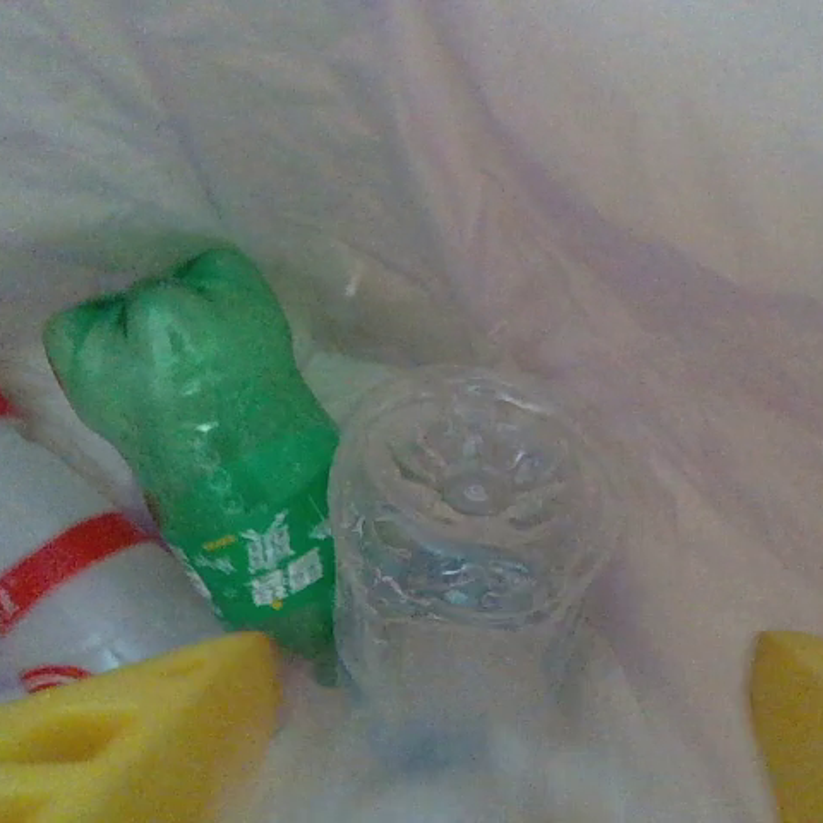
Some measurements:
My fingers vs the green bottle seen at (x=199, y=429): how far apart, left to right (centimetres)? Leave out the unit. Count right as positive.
-8.2
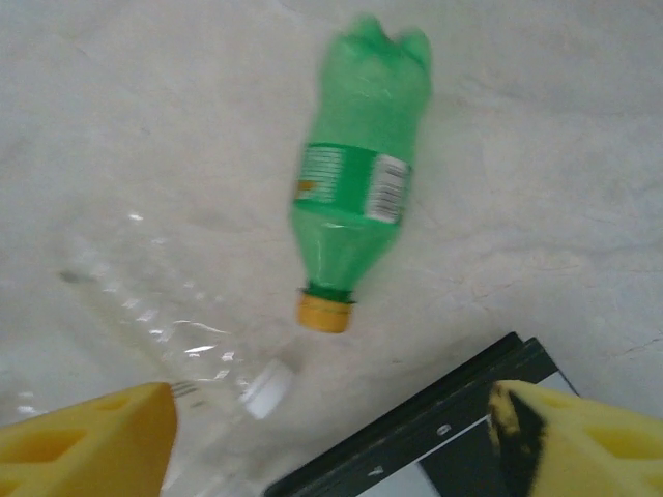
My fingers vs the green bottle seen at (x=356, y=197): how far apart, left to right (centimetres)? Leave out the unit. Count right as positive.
+1.2
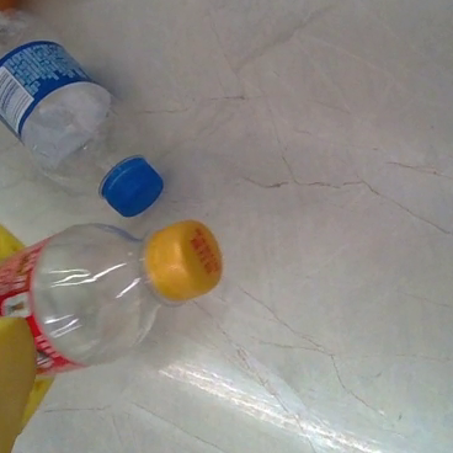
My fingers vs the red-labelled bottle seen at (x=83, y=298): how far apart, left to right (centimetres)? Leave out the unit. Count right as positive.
-6.9
